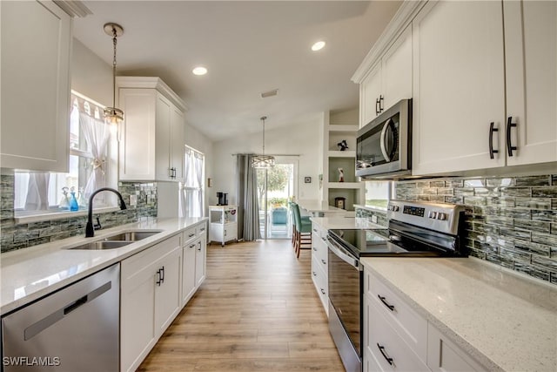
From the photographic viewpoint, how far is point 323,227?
2232 millimetres

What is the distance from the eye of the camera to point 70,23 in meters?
1.30

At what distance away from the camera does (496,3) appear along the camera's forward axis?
80 cm

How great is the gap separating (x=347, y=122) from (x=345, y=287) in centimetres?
415

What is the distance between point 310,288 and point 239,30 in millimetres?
2857

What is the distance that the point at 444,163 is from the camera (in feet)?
3.41

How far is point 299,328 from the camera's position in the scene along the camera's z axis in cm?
205

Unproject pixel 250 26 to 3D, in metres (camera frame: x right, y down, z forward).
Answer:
(-0.23, -1.30, 1.83)

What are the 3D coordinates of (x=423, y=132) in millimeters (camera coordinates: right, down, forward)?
(772, -283, 1192)

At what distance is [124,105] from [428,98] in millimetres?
2583

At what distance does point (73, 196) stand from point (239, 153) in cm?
377

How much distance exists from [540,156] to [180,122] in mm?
3075

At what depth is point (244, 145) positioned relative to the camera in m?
5.49

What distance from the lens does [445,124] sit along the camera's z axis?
1.04m

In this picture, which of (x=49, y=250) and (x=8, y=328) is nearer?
(x=8, y=328)

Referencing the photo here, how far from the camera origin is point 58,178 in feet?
5.67

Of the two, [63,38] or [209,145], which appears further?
[209,145]

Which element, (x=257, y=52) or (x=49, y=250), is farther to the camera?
(x=257, y=52)

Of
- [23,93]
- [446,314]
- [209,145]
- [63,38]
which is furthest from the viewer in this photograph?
[209,145]

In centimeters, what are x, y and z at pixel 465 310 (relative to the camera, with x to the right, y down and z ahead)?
(60, 40, 71)

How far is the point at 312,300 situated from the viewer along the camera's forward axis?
2549 millimetres

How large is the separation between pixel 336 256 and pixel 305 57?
2.11m

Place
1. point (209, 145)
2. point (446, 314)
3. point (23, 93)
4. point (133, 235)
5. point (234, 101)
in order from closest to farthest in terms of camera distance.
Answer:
point (446, 314)
point (23, 93)
point (133, 235)
point (234, 101)
point (209, 145)
